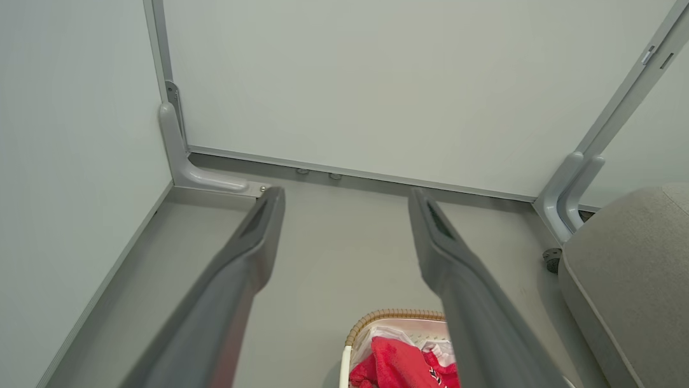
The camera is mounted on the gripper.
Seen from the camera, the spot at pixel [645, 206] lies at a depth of 0.51 meters.
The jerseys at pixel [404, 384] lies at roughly 0.34 meters from the camera.
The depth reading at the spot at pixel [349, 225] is 0.74 meters.
